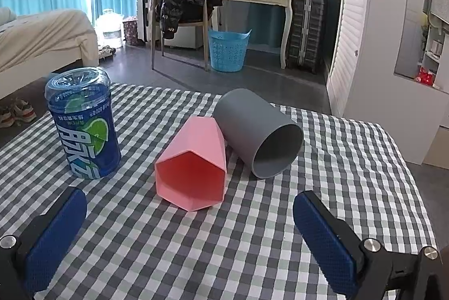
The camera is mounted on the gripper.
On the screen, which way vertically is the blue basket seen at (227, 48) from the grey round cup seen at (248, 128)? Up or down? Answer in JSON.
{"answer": "up"}
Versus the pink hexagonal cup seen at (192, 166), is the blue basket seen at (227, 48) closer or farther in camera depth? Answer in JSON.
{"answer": "farther"}
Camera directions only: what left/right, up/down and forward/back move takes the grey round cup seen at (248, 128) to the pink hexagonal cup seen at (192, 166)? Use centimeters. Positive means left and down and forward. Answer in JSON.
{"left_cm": 5.8, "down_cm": 3.1, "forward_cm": -4.5}
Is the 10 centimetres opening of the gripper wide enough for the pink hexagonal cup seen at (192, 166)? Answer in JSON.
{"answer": true}
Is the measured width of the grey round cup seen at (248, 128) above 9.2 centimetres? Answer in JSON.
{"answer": false}
